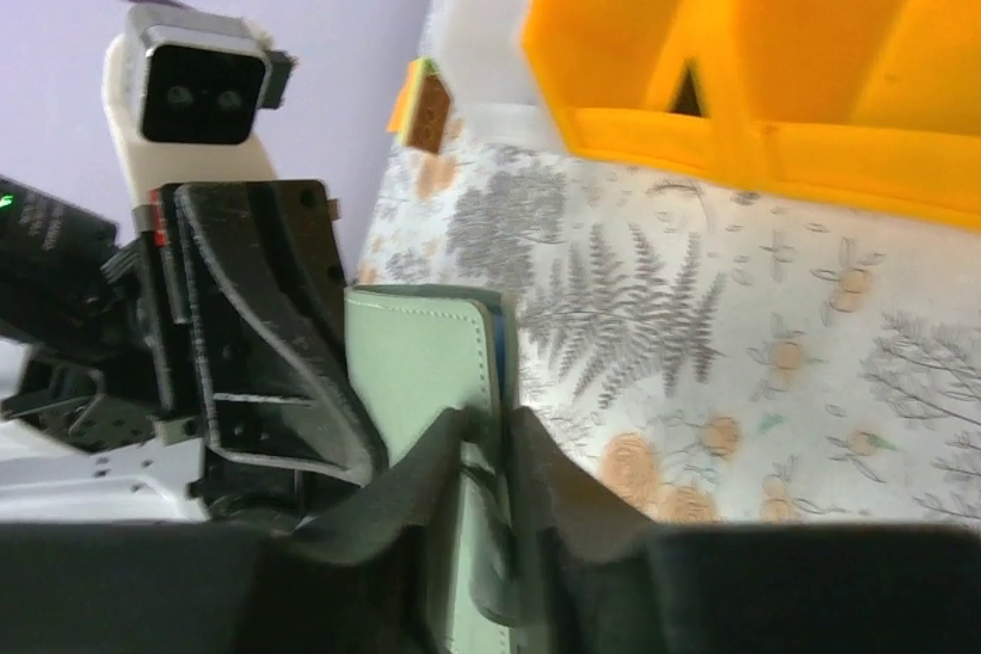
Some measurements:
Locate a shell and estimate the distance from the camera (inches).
not in view
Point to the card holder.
column 414, row 365
